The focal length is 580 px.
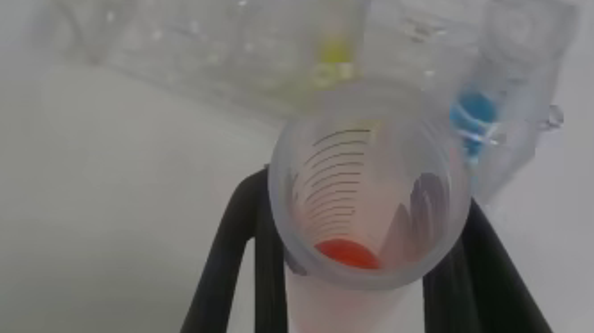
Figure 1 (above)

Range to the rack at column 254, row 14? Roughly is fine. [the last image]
about 14 in
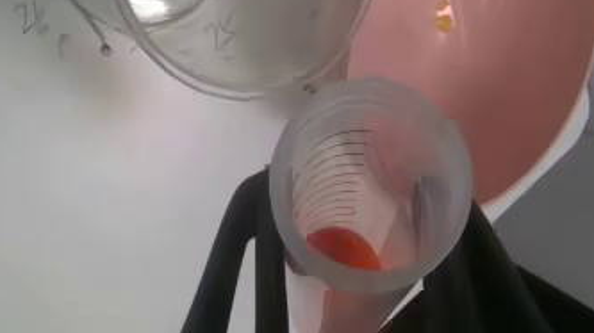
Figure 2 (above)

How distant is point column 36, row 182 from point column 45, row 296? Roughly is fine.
about 2 in
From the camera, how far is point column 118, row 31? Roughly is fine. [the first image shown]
about 14 in
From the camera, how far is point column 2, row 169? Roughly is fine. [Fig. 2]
about 10 in
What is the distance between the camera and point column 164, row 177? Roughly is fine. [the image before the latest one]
about 12 in
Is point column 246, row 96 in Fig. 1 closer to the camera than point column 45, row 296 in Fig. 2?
no
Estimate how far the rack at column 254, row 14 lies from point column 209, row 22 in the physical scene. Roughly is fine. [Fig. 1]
about 1 in
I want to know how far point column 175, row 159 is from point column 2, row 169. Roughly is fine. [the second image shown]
about 3 in
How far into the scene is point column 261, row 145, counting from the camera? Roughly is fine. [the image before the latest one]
about 13 in
